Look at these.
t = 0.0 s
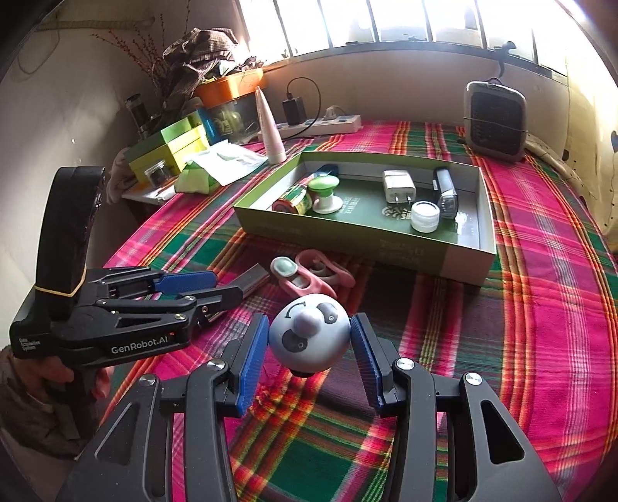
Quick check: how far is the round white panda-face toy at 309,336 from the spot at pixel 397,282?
The distance of the round white panda-face toy at 309,336 from the spot at pixel 397,282 is about 3.7 inches.
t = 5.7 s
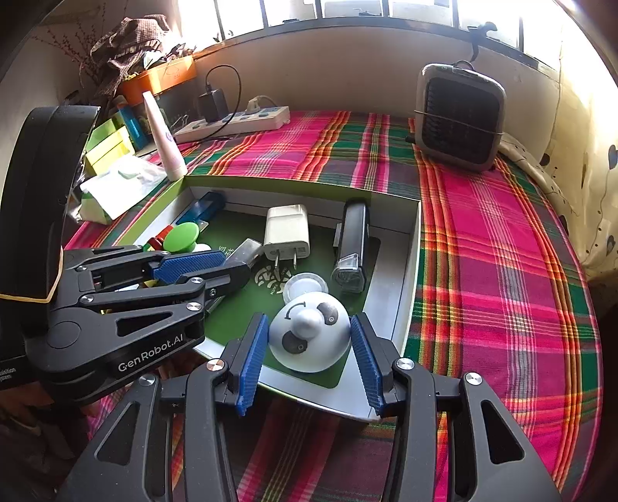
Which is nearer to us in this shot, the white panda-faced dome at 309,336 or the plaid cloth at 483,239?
The nearer to the camera, of the white panda-faced dome at 309,336 and the plaid cloth at 483,239, is the white panda-faced dome.
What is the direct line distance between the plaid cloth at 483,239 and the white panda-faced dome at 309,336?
The vector from the plaid cloth at 483,239 to the white panda-faced dome at 309,336 has a length of 7.0 inches.
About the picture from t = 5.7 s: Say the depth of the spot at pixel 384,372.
The distance from the camera to the spot at pixel 384,372 is 2.8 inches.
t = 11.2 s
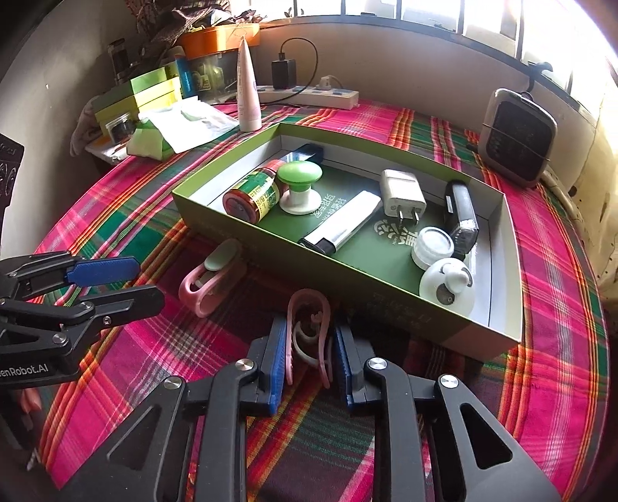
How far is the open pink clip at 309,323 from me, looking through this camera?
In this image, the depth of the open pink clip at 309,323 is roughly 4.7 inches.
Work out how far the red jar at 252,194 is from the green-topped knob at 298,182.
Measured in 3D, the distance from the red jar at 252,194 to the green-topped knob at 298,182 is 1.3 inches.
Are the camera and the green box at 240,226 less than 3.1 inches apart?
No.
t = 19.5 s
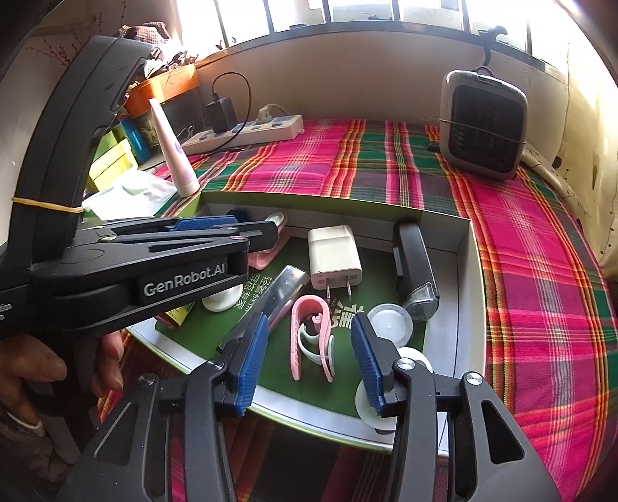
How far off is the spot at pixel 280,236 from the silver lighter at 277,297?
The 3D distance between the silver lighter at 277,297 and the spot at pixel 280,236 comes to 2.7 inches.
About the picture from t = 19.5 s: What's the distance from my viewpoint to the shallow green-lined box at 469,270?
The image puts the shallow green-lined box at 469,270 at a depth of 5.1 inches.
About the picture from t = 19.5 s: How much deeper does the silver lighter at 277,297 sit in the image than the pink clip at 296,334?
The depth of the silver lighter at 277,297 exceeds that of the pink clip at 296,334 by 0.9 inches.
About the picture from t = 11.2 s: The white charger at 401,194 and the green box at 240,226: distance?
distance from the white charger at 401,194 to the green box at 240,226 is roughly 4.7 inches
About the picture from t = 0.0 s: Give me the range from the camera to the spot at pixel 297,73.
The z-distance from the camera to the spot at pixel 297,73 is 22.2 inches.
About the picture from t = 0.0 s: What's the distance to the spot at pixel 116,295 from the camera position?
Looking through the camera, the spot at pixel 116,295 is about 5.5 inches away.
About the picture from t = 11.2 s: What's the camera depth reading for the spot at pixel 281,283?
The spot at pixel 281,283 is at a depth of 5.8 inches.
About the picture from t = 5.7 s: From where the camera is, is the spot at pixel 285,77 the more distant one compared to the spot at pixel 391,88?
Yes.
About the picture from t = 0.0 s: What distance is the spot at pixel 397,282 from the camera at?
The depth of the spot at pixel 397,282 is 6.8 inches.
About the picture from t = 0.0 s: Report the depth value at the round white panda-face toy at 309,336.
The camera is separated from the round white panda-face toy at 309,336 by 4.4 inches.
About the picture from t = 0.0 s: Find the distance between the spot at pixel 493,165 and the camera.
The camera depth at the spot at pixel 493,165 is 10.7 inches.
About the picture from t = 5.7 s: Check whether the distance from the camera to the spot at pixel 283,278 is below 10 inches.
Yes.
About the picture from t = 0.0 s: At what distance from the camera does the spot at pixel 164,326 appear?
The spot at pixel 164,326 sits 4.1 inches from the camera.
